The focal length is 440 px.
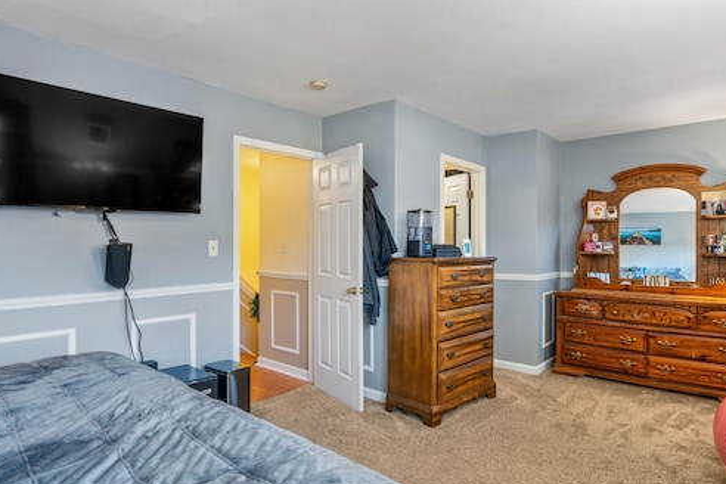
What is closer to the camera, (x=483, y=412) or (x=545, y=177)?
(x=483, y=412)

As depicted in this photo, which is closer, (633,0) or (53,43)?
(633,0)

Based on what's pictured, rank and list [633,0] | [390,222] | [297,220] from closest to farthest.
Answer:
[633,0] → [390,222] → [297,220]

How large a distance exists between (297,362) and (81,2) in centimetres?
312

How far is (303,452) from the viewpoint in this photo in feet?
3.44

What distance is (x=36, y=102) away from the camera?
238 centimetres

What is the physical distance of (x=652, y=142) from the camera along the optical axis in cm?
409

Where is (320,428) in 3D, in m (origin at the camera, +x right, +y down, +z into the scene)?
(-0.28, 1.26, 2.99)

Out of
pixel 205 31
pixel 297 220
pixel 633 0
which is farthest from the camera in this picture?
pixel 297 220

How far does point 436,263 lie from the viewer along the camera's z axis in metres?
3.07

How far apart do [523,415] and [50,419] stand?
9.44ft

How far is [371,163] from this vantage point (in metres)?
3.57

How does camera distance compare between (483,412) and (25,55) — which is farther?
(483,412)

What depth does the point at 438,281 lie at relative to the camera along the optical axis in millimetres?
3091

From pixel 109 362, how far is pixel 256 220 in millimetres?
3858

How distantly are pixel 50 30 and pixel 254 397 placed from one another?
2.76m

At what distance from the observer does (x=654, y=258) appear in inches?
158

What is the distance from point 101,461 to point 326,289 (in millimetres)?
2578

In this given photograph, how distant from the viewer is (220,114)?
3.24 m

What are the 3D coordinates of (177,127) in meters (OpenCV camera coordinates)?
(-1.15, -0.71, 2.90)

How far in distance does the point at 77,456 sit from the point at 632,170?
464 centimetres

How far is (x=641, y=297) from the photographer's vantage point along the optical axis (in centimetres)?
375

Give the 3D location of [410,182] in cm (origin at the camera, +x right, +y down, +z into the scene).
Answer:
(39, -48, 356)
